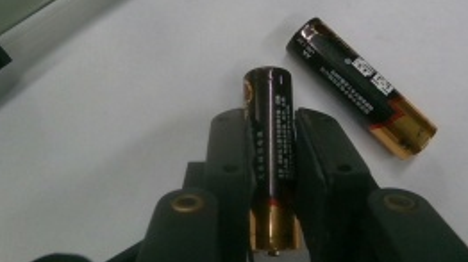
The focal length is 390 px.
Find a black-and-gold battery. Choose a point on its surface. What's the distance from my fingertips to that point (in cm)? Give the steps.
Where the fingertips would meet: pixel (267, 143), depth ≈ 11.4 cm
Black-and-gold battery: pixel (274, 229), depth ≈ 8.5 cm
Forward = object depth - fingertip depth = 8.5 - 11.4 = -2.9 cm
Right of the fingertips ≈ -0.1 cm
Down from the fingertips ≈ 1.7 cm
Total distance = sqrt(forward^2 + right^2 + down^2) = sqrt((-2.9)^2 + (-0.1)^2 + 1.7^2) = 3.4 cm
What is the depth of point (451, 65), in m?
0.136
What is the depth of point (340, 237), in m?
0.071
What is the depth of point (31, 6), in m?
0.114
